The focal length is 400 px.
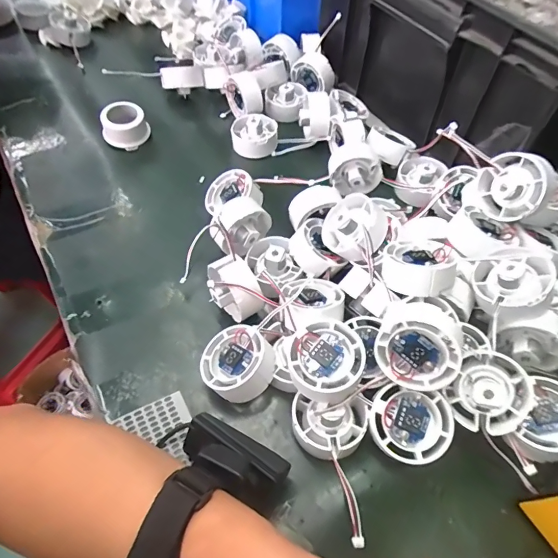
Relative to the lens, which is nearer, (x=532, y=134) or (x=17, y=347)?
(x=532, y=134)

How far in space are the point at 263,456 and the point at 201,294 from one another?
0.543ft

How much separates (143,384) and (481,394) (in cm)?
25.0

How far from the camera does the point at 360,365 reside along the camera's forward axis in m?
0.28

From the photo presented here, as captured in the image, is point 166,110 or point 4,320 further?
point 4,320

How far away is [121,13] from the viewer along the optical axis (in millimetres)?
656

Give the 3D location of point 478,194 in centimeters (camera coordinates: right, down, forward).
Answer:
(17.6, -7.5, 35.7)

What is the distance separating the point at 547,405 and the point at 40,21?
78.6cm

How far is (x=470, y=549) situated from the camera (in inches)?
10.49

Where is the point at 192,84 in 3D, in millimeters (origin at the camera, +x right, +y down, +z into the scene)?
(-115, -256, 533)

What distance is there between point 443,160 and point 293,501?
0.37 metres

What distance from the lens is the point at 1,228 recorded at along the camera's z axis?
0.72 meters

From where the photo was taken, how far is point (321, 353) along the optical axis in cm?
28.6

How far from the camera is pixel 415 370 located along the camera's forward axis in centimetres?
27.1

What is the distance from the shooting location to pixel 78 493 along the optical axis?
0.754 ft

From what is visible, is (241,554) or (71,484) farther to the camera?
(71,484)

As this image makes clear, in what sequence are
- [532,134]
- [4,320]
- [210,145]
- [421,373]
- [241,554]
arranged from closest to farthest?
[241,554]
[421,373]
[532,134]
[210,145]
[4,320]

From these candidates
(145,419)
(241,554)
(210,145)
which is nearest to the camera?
(241,554)

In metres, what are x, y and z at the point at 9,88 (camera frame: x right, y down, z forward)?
(-0.451, -0.319, 0.677)

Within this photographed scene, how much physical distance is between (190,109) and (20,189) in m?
0.26

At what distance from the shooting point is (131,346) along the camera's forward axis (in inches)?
13.51

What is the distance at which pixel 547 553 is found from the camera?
262 millimetres

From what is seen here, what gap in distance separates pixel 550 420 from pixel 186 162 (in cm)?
45.9
